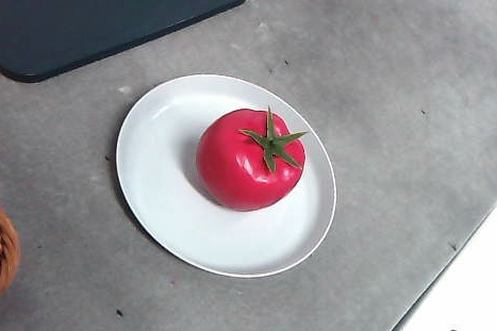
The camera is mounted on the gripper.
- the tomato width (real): 8.4 centimeters.
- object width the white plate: 18.8 centimeters.
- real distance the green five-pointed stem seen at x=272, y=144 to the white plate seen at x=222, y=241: 8.6 centimeters.
